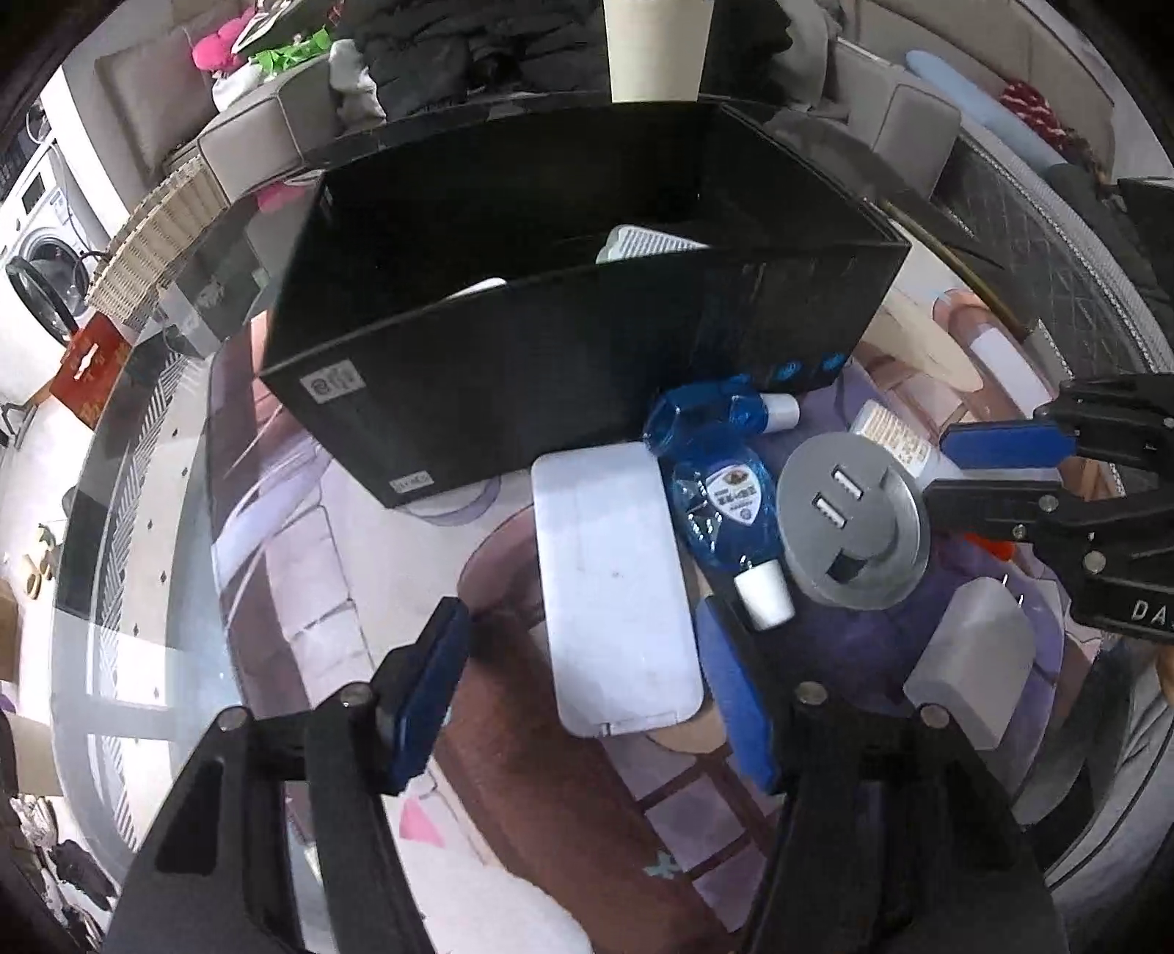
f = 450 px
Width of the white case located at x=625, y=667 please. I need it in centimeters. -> 4.0 cm
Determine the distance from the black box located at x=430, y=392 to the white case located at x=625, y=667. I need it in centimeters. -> 8.7 cm
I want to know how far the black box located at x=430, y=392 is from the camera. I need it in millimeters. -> 100 mm
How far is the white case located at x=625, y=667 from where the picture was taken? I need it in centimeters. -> 11.6 cm
